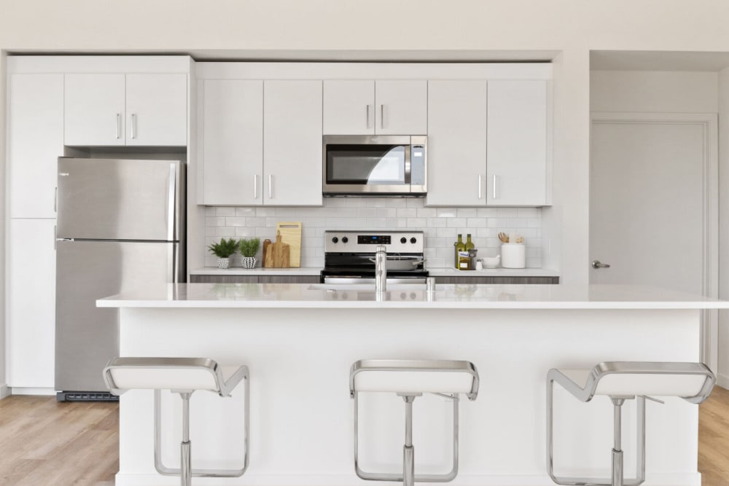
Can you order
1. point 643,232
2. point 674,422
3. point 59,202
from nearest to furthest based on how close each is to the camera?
1. point 674,422
2. point 59,202
3. point 643,232

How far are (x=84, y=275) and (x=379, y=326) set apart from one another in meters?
2.41

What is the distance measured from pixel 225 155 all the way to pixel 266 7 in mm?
1070

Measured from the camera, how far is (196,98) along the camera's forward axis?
14.3ft

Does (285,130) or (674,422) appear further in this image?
(285,130)

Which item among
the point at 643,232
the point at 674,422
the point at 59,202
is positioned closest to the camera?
the point at 674,422

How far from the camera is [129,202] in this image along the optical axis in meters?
4.04

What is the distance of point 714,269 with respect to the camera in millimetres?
4730

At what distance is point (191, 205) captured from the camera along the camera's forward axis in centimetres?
427

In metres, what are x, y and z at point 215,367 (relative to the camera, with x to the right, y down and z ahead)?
(-0.52, 0.44, 2.11)

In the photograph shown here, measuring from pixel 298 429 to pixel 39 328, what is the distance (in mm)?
2482

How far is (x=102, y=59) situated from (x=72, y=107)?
1.29 ft

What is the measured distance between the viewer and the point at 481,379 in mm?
2662

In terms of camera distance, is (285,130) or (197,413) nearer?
(197,413)

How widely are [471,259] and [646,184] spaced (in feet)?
5.13

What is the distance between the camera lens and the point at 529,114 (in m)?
4.37

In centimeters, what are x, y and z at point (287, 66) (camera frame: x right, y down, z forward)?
(-56, -129, 437)

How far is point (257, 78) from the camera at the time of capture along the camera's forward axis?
172 inches

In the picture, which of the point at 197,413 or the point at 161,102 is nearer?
the point at 197,413

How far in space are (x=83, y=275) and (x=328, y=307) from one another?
8.01 feet

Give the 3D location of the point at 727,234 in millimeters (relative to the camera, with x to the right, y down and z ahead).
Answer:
(2786, -67, 4598)

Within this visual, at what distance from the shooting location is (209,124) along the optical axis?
14.3 ft

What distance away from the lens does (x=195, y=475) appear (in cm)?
245
